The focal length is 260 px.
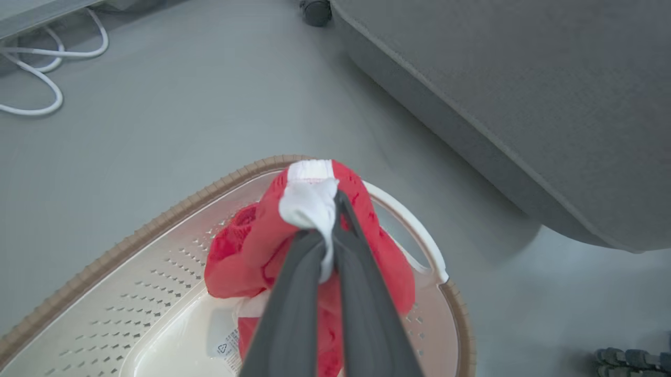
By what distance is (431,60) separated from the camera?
310 millimetres

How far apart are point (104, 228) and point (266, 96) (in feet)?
0.96

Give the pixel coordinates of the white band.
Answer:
(309, 201)

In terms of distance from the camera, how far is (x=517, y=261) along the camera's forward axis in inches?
15.99

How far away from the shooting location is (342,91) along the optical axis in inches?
18.75

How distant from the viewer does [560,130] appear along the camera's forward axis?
256 mm

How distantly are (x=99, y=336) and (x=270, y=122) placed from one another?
325 millimetres

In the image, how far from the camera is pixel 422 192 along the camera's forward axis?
42.6cm

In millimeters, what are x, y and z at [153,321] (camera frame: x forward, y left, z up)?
(261, 194, -151)

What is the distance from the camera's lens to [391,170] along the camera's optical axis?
433 mm

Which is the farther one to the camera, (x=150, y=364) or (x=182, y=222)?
(x=150, y=364)

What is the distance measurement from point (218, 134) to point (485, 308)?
0.47 m

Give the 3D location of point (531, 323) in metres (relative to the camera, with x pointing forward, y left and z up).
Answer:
(0.369, -0.292, -0.216)

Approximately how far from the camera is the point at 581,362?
36.1cm

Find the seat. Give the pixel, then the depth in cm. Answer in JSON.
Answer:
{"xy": [524, 79], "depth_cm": 25.5}

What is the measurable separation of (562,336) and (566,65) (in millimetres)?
400

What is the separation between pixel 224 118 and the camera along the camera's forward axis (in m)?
0.40

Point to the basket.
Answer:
(157, 220)

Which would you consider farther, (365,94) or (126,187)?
(365,94)

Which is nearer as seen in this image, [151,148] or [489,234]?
[151,148]
